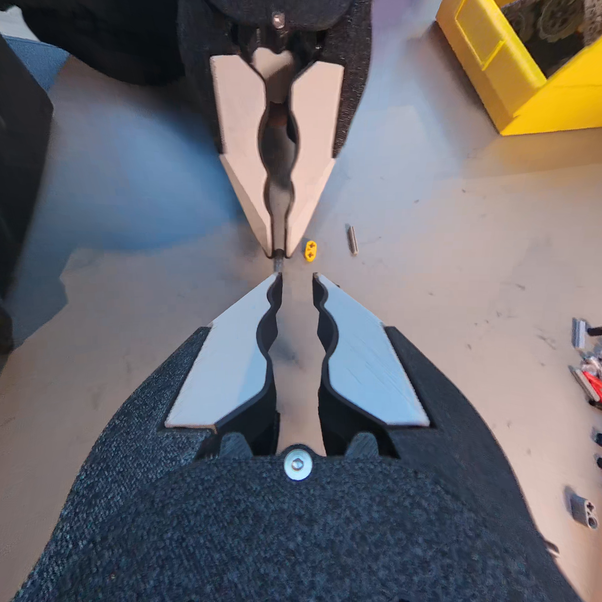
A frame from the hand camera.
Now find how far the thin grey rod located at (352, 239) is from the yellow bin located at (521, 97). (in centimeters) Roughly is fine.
About 20 centimeters.

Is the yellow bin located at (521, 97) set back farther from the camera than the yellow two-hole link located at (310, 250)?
Yes.

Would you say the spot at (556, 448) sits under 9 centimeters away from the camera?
No.

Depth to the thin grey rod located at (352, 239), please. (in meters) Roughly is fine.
About 0.20 meters.

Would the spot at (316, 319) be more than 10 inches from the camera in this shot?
No.

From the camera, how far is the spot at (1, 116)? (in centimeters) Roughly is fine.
About 16 centimeters.

